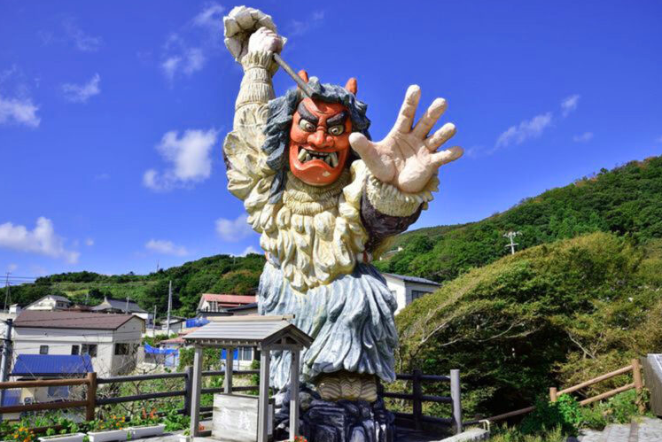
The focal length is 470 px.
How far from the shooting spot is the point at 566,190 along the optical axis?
141 feet

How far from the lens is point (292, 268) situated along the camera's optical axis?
6.17m

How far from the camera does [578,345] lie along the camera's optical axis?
12356mm

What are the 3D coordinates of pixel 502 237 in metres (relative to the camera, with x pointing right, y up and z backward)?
(11.82, -1.17, -32.93)

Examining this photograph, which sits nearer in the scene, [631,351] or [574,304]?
[631,351]

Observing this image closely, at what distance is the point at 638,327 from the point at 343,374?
30.9 ft

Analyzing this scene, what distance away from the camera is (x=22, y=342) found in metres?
22.9

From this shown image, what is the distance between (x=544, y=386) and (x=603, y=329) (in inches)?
93.6

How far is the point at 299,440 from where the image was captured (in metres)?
4.70

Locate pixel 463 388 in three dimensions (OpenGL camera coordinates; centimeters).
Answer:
(359, -456, -1289)

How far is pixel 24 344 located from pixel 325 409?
76.8ft

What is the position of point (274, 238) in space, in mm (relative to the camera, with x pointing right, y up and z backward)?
(-761, -238, -6326)

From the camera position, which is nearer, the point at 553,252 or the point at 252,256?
the point at 553,252

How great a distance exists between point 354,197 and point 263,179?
1.44 metres

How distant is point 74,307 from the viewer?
39.0 m

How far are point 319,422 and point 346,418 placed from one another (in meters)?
0.32

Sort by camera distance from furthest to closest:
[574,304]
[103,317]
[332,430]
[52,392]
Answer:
1. [103,317]
2. [52,392]
3. [574,304]
4. [332,430]

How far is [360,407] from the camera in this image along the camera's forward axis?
5402mm

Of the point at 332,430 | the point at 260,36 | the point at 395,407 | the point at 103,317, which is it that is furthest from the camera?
the point at 103,317

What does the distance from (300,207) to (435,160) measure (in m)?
1.87

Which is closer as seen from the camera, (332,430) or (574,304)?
(332,430)

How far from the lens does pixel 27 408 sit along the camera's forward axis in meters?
5.46

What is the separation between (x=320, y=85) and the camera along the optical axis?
601 centimetres
